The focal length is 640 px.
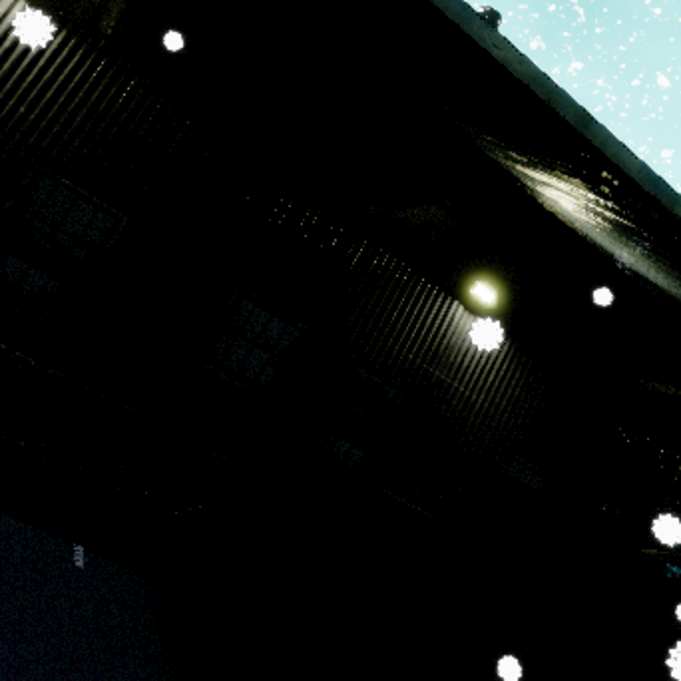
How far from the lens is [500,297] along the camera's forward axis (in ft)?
40.2

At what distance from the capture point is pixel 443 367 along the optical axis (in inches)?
470

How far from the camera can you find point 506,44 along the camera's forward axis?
4.65 m

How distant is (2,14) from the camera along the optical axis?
8564mm

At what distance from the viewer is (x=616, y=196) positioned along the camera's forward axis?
20.0 ft

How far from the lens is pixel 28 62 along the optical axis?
8.78m
